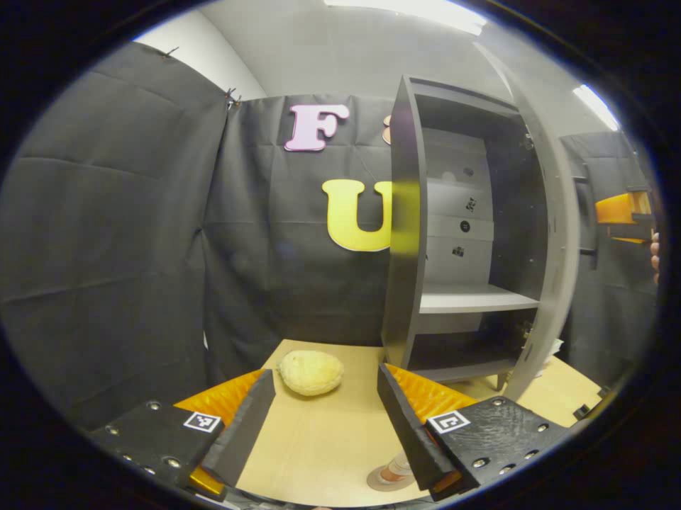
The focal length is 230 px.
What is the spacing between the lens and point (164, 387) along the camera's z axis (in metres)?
0.517

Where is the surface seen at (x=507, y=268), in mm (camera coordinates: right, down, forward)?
(544, 44, 591)

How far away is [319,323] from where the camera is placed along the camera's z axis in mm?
874

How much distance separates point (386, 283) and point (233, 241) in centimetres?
64.3

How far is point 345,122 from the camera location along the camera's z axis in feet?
2.891

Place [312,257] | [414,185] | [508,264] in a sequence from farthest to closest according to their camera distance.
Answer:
[312,257]
[508,264]
[414,185]

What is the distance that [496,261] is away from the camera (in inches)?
26.06

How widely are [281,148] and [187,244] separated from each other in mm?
609

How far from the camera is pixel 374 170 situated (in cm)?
87.4

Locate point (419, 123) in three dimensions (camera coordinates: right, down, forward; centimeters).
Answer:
(17.5, -32.1, 39.1)

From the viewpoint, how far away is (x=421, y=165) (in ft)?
1.313

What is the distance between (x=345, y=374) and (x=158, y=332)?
68.3cm

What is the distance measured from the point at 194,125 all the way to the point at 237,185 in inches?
15.92

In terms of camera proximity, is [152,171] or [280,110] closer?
[152,171]

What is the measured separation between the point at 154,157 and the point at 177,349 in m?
0.824

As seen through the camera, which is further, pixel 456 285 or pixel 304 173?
pixel 304 173

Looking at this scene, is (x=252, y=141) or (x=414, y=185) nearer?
(x=414, y=185)

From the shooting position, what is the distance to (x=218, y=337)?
857mm

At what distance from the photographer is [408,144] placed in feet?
1.535

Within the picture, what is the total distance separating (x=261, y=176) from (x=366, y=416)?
40.80 inches

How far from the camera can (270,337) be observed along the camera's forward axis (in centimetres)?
89.2

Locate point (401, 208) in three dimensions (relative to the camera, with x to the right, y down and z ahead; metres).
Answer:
(0.161, -0.137, 0.565)

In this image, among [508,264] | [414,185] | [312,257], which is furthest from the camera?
[312,257]
